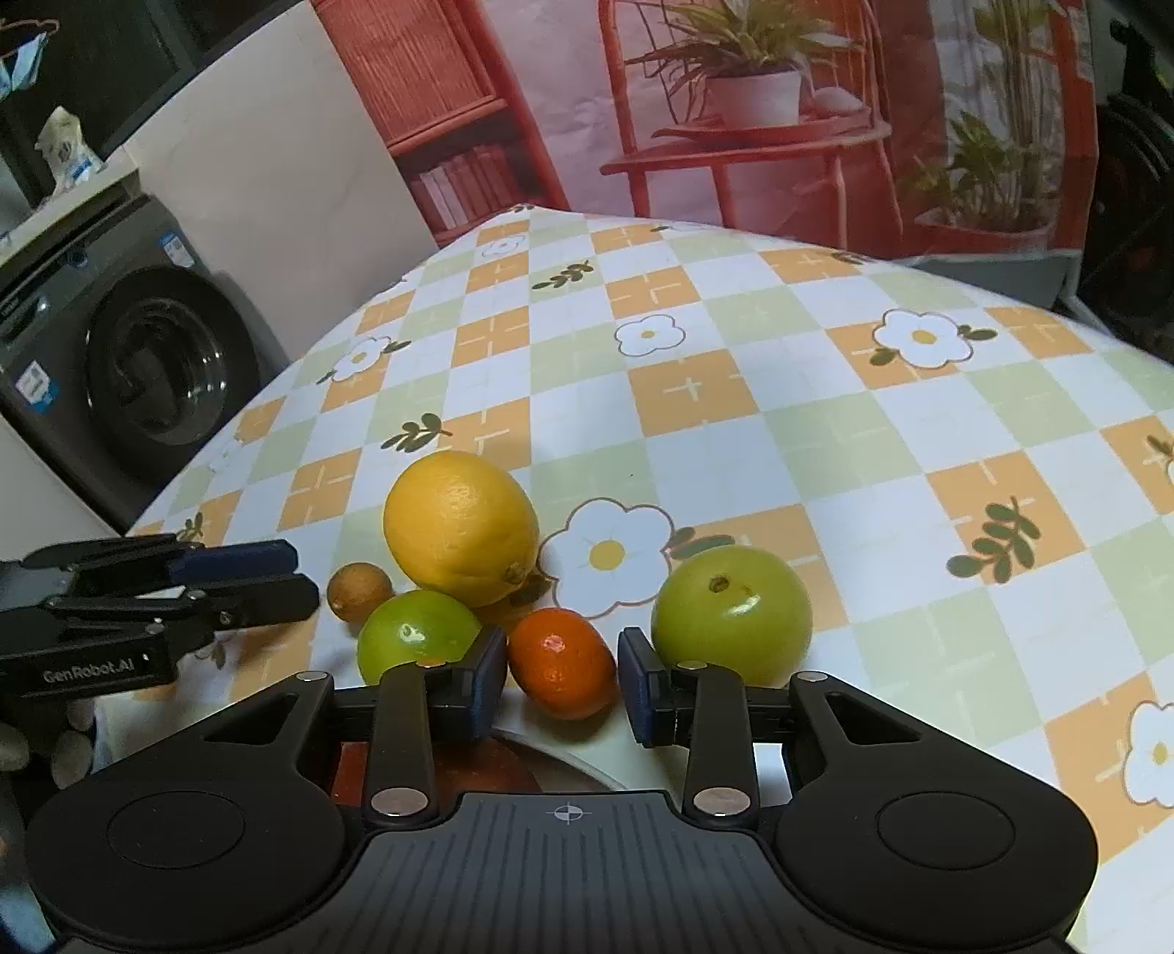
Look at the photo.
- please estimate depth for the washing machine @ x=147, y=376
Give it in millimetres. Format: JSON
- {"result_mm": 987}
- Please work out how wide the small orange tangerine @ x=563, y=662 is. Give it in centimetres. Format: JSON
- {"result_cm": 2.5}
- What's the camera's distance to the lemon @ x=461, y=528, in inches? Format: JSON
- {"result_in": 7.3}
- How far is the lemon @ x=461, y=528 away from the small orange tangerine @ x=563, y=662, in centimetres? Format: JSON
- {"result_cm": 6.6}
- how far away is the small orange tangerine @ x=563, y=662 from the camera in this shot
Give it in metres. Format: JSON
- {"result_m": 0.140}
